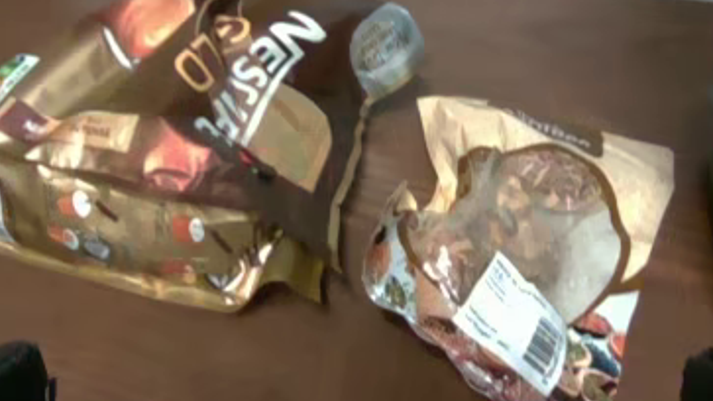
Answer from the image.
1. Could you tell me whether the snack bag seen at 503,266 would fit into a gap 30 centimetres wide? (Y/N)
Y
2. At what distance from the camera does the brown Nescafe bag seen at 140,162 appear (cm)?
27.0 centimetres
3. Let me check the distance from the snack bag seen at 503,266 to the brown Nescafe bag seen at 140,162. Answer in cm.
16.2 centimetres
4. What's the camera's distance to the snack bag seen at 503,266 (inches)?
10.9 inches
